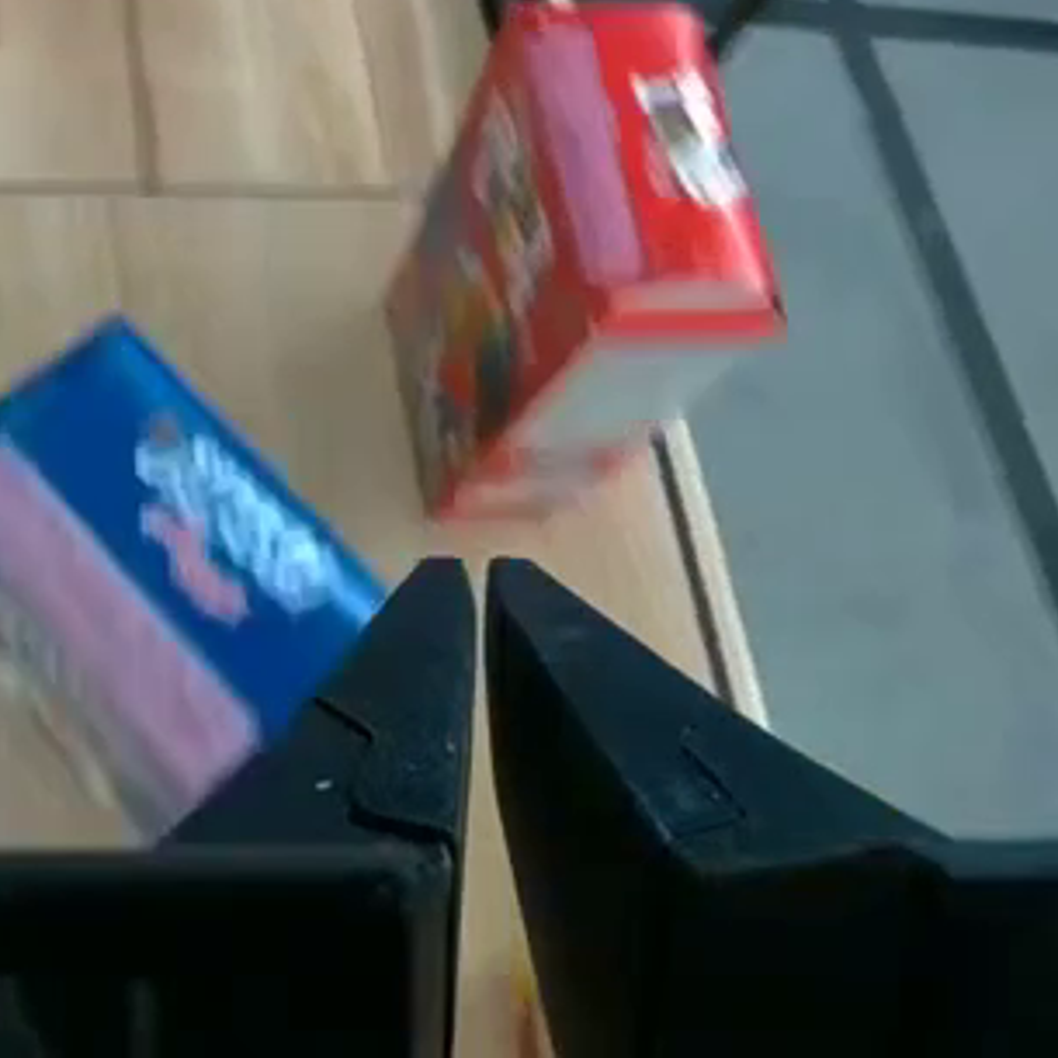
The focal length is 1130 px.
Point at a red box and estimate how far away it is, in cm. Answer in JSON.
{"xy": [581, 296], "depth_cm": 20.4}
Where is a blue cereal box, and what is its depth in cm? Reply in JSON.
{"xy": [164, 594], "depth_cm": 15.3}
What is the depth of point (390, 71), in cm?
42.2
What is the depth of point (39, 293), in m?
0.302
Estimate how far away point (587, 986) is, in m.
0.073
